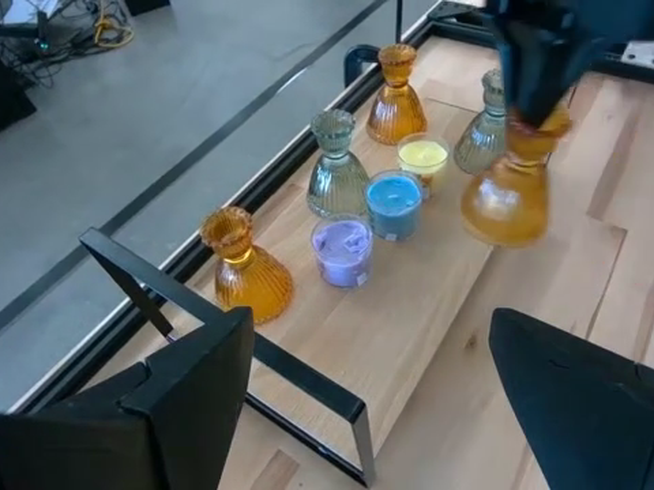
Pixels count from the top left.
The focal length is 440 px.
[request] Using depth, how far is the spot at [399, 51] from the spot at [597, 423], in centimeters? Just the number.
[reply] 44
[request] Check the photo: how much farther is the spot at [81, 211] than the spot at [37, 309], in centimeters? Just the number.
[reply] 29
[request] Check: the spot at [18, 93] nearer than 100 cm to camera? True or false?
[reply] false
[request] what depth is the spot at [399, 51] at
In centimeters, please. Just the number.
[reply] 45
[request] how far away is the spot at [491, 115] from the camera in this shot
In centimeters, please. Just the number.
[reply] 43
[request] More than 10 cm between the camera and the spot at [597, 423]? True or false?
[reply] false
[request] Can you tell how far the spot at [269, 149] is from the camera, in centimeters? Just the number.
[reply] 191
